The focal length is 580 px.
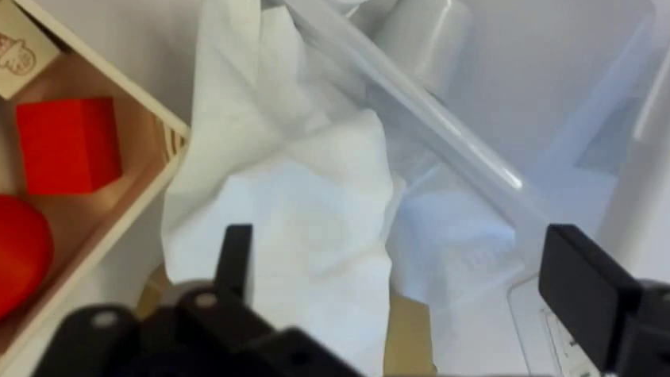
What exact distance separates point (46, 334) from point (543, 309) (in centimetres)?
27.7

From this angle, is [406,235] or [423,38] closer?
[423,38]

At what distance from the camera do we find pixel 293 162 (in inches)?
7.98

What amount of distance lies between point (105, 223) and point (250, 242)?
0.420ft

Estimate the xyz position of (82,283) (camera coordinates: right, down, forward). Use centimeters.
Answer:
(-12.3, 4.7, 27.6)

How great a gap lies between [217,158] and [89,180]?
0.210ft

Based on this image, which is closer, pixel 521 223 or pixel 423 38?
pixel 423 38

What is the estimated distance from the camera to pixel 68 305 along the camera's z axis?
273 millimetres

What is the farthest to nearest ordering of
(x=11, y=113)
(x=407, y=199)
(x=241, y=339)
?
(x=407, y=199)
(x=11, y=113)
(x=241, y=339)

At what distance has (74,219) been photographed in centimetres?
26.5

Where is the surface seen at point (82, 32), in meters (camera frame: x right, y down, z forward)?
(-0.116, -0.072, 0.259)

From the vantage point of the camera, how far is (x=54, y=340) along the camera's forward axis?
101 mm

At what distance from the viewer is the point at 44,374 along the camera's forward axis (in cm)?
9.2

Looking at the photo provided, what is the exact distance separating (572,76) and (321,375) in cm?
31.0

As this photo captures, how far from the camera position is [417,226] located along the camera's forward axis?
0.333 metres

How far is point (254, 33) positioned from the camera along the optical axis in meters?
0.216

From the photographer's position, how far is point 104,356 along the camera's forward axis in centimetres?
9.6

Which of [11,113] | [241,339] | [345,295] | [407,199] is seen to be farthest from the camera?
[407,199]

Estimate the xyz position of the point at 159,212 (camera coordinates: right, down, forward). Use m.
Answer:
(-0.086, 0.012, 0.281)

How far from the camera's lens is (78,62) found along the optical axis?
10.08 inches

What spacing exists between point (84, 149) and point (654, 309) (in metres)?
0.203

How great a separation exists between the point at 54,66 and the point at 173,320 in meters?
0.186

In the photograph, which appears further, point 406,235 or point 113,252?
point 406,235
